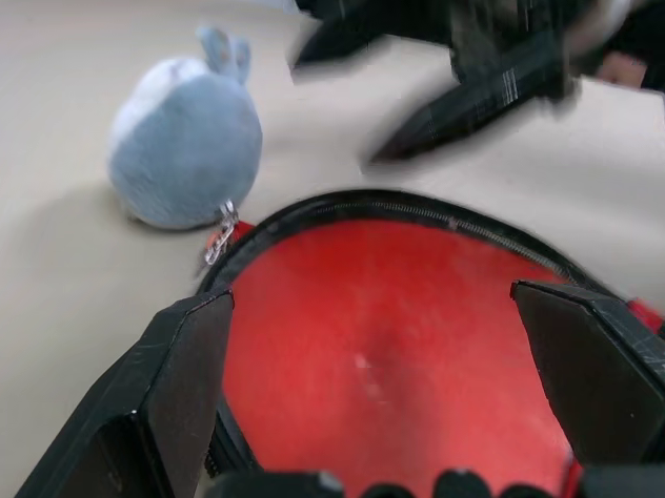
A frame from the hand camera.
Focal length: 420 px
Pixel (430, 374) has a depth from the camera of 16.4 cm.
The segment joining pixel (515, 90) and pixel (430, 374) has a length of 10.8 cm.
Pixel (125, 390) is at a depth of 6.0 cm.
The actual distance between pixel (214, 239) and pixel (450, 92) is close to 13.1 cm.
